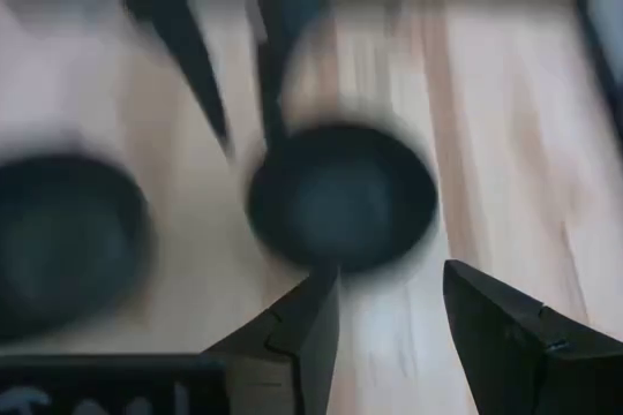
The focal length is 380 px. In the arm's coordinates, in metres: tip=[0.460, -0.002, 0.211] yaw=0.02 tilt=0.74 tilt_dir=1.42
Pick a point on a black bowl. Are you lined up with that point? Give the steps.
Black bowl: at (67, 209)
Spot straight below the gripper: (328, 324)
Error right in the image ≈ -0.210 m
Error up in the image ≈ 0.081 m
Image right, in the arm's axes = (cos(yaw), sin(yaw)) = (cos(0.02), sin(0.02)) = (1.000, 0.020)
Image up, in the arm's axes = (-sin(yaw), cos(yaw)) = (-0.020, 1.000)
Move = error right · image right + error up · image up = -0.210 · (1.000, 0.020) + 0.081 · (-0.020, 1.000) = (-0.212, 0.077) m
New position = tip + move = (0.460, -0.002) + (-0.212, 0.077) = (0.248, 0.075) m
Distance to move = √((-0.212)² + 0.077²) = 0.226 m
Lined up (within 0.02 m)? 0.226 ≥ 0.02, so no
